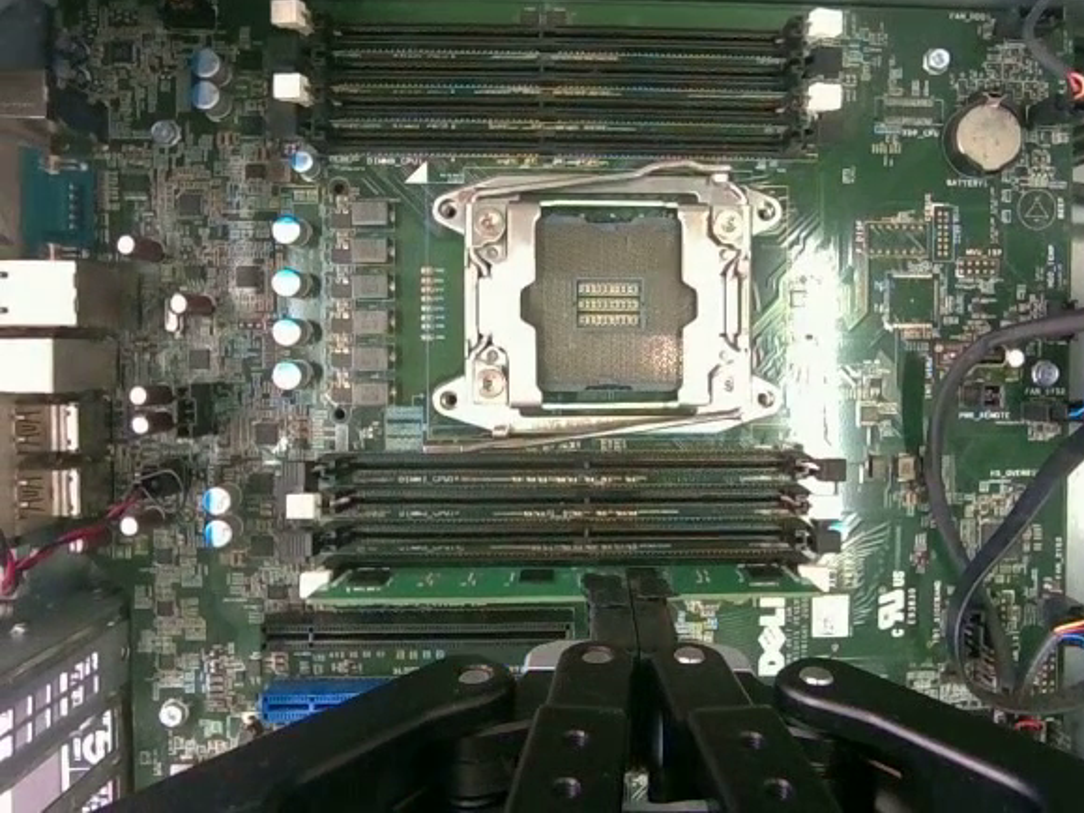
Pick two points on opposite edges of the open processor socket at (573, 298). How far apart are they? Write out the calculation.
Actual size ~ 8.4 cm
Edges: (467, 300), (751, 295)
Size in the image = sqrt((751 - 467)**2 + (300 - 295)**2) = 284 px
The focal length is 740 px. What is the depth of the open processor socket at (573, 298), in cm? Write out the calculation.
Distance from the camera = focal length * actual size / size in the image = 740 * 8.4 / 284 = 21.9 cm
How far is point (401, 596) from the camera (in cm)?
19.1
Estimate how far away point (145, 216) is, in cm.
21.4
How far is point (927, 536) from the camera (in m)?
0.23
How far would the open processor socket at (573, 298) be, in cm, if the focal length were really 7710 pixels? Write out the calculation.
Distance from the camera = focal length * actual size / size in the image = 7710 * 8.4 / 284 = 228.0 cm
